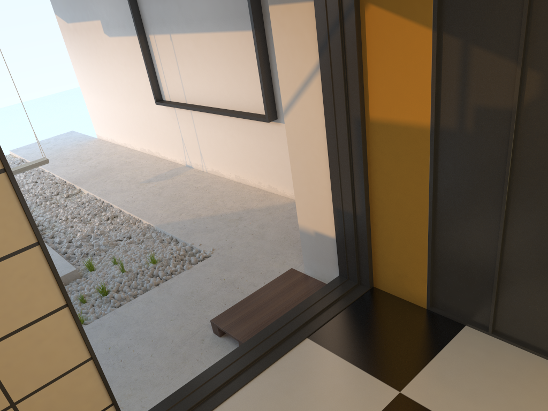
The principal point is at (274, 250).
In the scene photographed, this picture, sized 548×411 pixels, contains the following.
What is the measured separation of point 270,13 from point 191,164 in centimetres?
326

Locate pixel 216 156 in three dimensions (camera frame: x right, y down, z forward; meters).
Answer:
(-0.62, -1.01, 5.12)

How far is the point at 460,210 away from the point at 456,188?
0.11m

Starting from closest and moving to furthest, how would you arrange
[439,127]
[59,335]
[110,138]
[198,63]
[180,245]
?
[59,335], [439,127], [180,245], [198,63], [110,138]

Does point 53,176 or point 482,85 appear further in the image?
point 53,176

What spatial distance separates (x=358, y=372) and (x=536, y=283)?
898 millimetres

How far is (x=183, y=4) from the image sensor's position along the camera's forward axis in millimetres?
4331

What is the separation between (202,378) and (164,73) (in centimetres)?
383

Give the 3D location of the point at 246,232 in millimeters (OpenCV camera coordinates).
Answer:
(-229, -150, 4011)

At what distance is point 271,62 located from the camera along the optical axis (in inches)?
152

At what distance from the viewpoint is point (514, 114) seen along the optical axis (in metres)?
1.82

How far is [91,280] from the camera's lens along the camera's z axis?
374 cm

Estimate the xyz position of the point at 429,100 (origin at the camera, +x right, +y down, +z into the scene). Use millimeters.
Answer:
(678, -652, 2055)

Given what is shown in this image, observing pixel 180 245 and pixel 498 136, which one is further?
pixel 180 245

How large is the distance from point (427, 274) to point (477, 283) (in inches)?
10.5

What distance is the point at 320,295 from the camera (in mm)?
2871

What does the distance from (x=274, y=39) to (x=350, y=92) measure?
1.95ft

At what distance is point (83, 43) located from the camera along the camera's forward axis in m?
6.34

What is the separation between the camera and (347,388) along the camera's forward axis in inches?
87.8

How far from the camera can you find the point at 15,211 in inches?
59.0

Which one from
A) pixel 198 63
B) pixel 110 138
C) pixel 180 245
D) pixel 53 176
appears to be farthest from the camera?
pixel 110 138

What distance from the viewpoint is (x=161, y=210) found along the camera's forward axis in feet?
15.4
